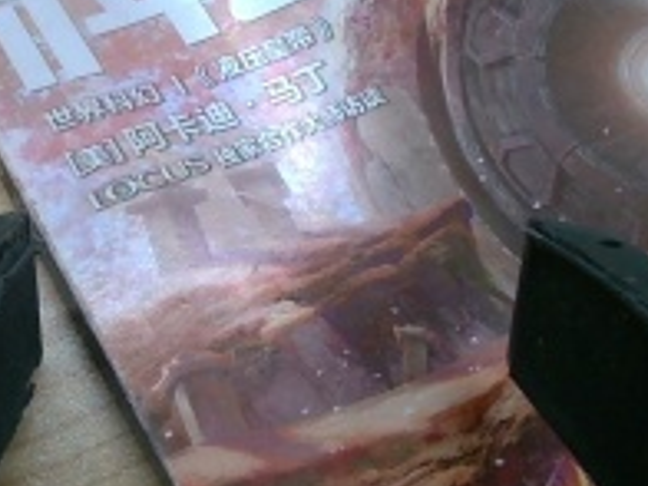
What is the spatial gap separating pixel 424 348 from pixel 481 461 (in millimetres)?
18

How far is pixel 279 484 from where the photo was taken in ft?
0.322

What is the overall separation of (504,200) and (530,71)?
1.10 inches

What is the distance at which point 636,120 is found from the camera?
0.472 feet

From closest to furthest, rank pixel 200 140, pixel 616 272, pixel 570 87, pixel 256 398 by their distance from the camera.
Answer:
1. pixel 616 272
2. pixel 256 398
3. pixel 200 140
4. pixel 570 87

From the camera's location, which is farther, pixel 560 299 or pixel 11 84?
pixel 11 84

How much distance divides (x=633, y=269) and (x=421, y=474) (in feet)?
0.138

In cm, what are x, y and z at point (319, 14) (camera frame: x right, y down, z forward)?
(-0.1, -4.5, 14.2)

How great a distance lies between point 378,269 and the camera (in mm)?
121

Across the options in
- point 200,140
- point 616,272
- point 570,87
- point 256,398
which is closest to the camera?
point 616,272

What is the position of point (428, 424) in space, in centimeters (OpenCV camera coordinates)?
(1.5, 2.7, 10.9)

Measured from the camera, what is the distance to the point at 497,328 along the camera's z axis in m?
0.114

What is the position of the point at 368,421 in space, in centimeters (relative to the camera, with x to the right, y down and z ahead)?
(0.6, 2.6, 10.7)

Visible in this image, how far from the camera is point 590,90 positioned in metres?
0.144

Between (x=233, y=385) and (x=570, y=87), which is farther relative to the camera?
(x=570, y=87)

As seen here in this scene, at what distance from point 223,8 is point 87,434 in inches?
3.41

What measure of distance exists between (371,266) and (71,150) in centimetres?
5.4

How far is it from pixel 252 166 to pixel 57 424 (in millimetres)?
54

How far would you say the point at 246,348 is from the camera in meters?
0.107

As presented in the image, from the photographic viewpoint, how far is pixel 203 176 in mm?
120

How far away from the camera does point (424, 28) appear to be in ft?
0.467

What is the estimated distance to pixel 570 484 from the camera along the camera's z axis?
10.1 cm

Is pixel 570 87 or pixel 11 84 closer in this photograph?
pixel 11 84
